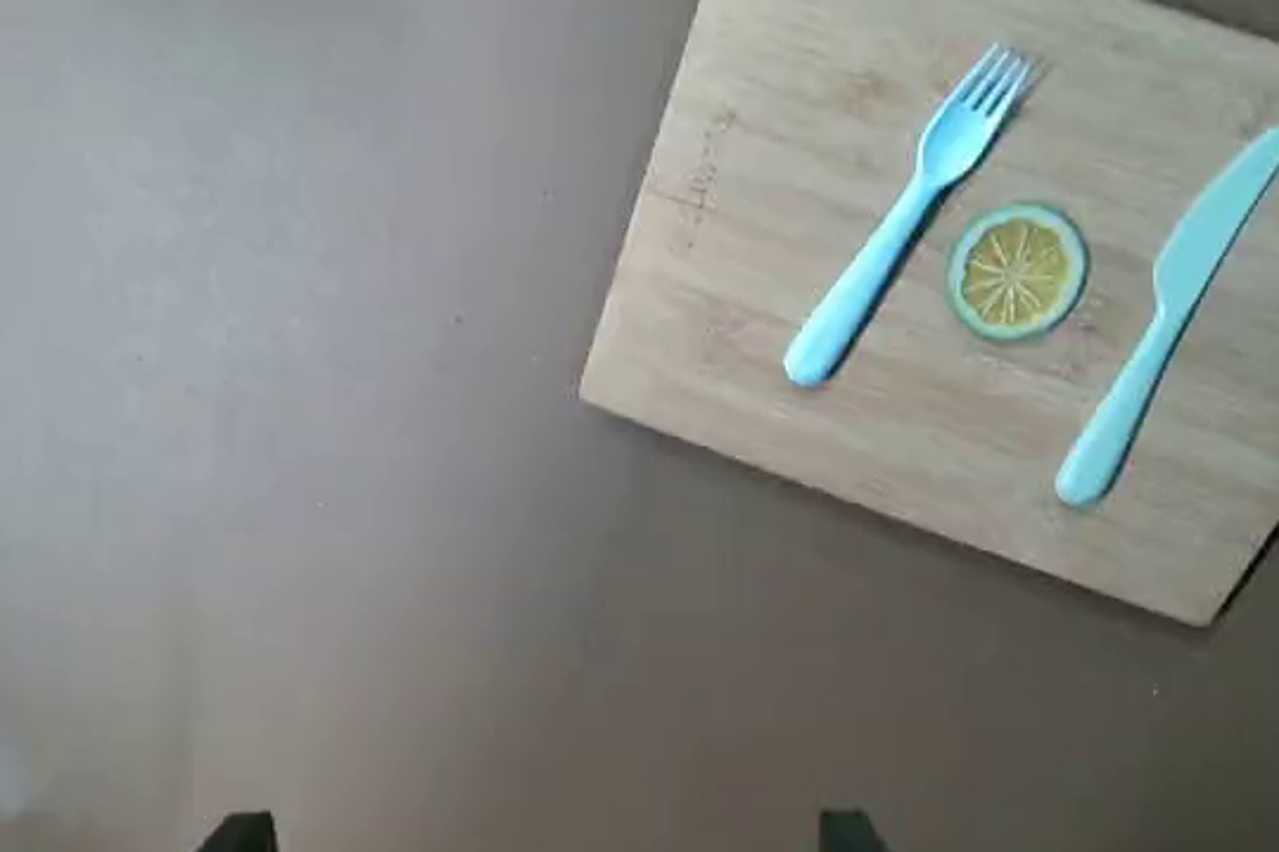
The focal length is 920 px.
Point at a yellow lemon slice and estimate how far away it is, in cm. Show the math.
Position in the image: (1021, 257)
Edges: (950, 271), (1085, 271)
Apparent size = 1085 - 950 = 135 px
Actual size ≈ 5.8 cm
Distance = focal length * actual size / apparent size = 920 * 5.8 / 135 = 39.5 cm
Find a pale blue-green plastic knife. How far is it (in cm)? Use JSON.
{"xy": [1201, 238], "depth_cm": 39.5}
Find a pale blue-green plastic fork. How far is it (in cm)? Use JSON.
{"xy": [969, 119], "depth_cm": 39.6}
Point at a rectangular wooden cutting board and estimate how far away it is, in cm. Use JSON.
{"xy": [831, 36], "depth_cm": 39.9}
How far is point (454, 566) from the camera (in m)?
0.536
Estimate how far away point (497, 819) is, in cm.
59.0
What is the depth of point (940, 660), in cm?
49.5
